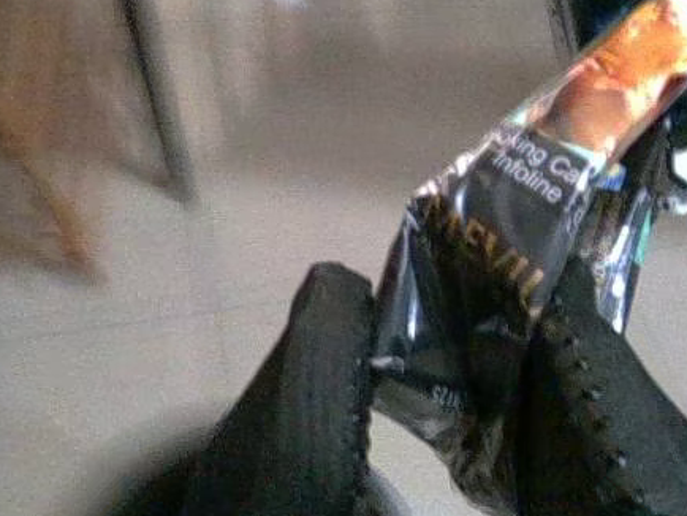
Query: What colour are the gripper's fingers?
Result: Black
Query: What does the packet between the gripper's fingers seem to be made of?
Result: It seems to be made of thin, shiny plastic film.
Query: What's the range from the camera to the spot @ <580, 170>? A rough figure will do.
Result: approx. 7 cm
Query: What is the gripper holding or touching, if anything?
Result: It is holding a crinkled, shiny black packet with printed writing on it.
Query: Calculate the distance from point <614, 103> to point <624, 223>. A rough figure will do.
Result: approx. 3 cm
